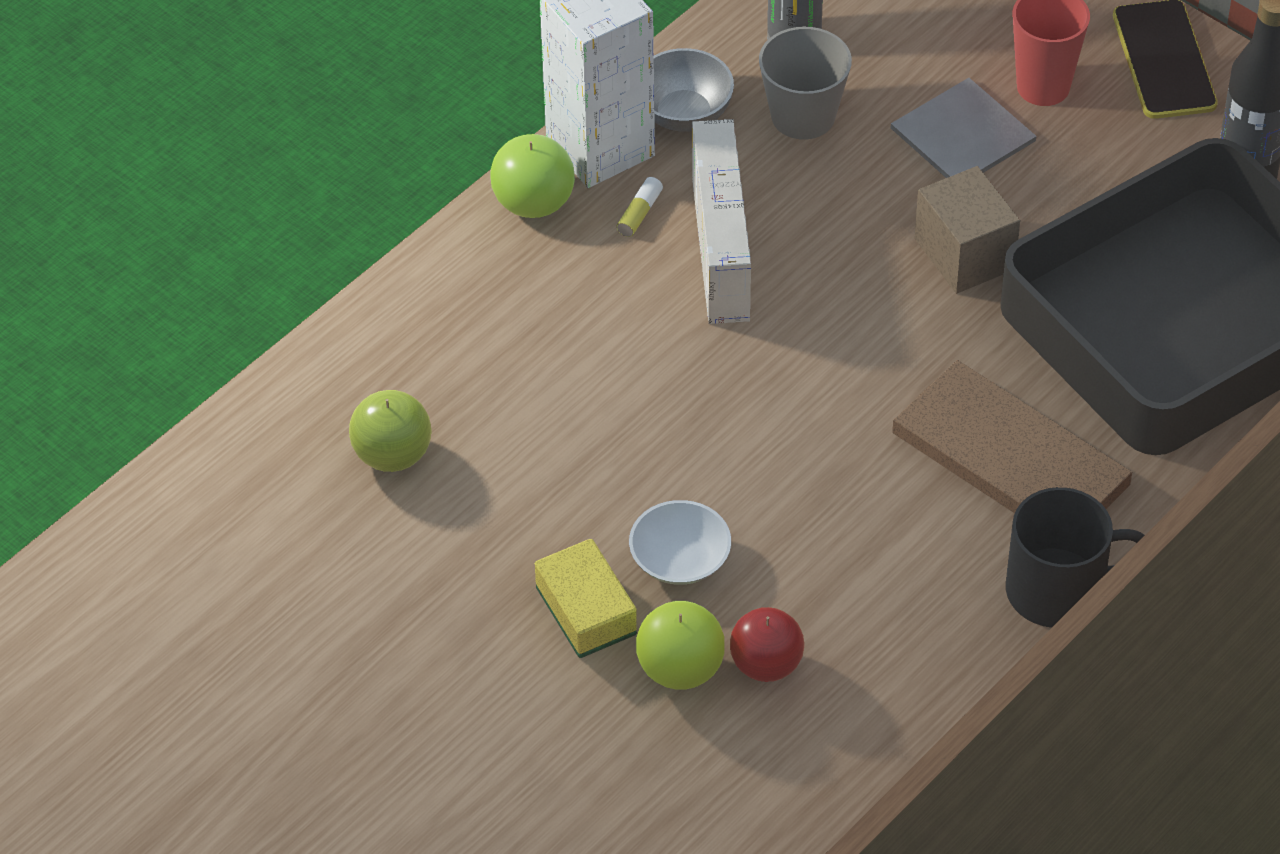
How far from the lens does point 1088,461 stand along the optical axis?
325.4 cm

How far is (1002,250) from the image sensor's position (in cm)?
338.8

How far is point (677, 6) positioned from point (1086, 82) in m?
1.457

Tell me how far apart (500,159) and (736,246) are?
0.840 feet

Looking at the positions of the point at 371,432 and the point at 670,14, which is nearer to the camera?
the point at 371,432

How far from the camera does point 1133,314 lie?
338.2cm

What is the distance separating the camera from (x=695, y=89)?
3564 millimetres

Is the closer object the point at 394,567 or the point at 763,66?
the point at 394,567

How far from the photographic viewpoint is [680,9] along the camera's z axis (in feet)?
16.250

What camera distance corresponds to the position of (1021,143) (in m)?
3.513

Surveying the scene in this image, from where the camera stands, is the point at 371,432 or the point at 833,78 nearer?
the point at 371,432

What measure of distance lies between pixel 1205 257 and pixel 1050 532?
382mm

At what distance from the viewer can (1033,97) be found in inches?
139.59

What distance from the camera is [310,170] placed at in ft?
15.670

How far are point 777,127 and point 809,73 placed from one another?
6.4cm

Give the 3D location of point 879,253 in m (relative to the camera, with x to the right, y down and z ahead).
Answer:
(0.226, -0.164, 3.437)

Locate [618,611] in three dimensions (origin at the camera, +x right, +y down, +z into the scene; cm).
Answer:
(-1.9, 15.9, 313.4)
